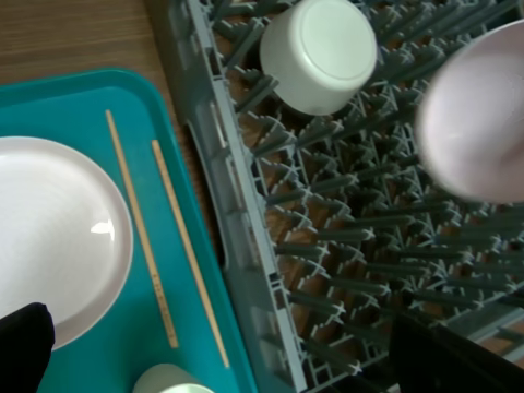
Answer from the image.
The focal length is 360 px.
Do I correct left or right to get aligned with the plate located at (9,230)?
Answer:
Left, judging by the image.
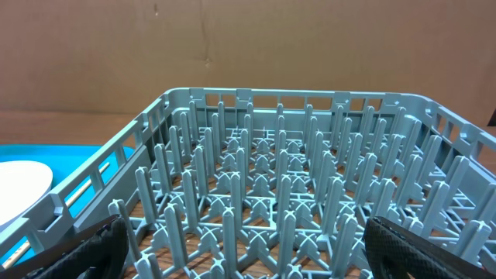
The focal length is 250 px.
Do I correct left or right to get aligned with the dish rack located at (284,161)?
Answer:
Right, judging by the image.
